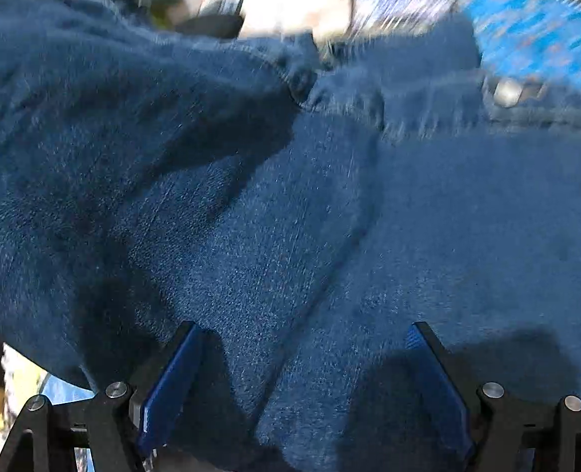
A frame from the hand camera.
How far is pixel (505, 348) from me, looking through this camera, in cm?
About 10.0 cm.
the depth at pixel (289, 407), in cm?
About 11.0 cm.
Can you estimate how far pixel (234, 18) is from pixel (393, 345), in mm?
About 389 mm.
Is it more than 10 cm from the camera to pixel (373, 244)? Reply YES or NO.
YES.
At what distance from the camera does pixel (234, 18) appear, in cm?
About 31.2 cm.
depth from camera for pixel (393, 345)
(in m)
About 0.116 m.
